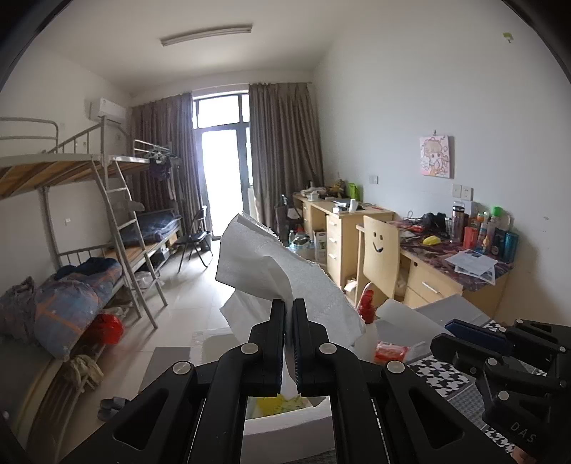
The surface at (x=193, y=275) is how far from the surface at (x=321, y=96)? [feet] roughly 10.4 feet
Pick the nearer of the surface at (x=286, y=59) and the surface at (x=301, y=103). the surface at (x=286, y=59)
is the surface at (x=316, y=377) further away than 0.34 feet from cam no
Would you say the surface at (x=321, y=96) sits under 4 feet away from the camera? no
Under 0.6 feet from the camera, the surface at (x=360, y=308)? no
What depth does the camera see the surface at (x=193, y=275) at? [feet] roughly 8.0 feet
